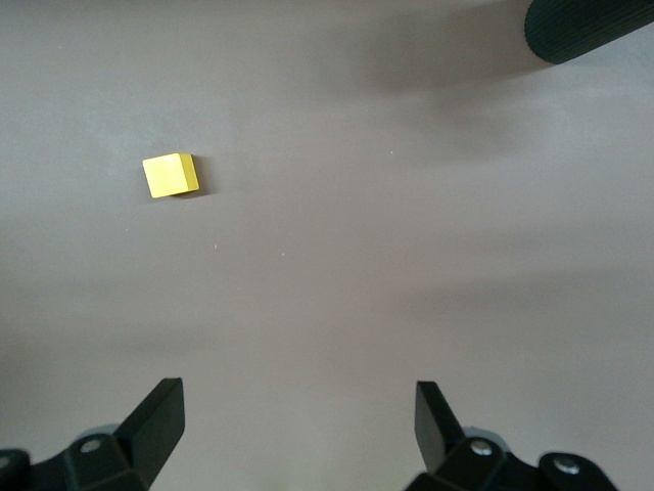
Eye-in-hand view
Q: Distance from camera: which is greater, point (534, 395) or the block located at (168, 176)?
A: It's point (534, 395).
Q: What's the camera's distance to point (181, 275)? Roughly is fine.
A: It's 58 cm away.
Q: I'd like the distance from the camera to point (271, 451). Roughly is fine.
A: Depth: 64 cm.
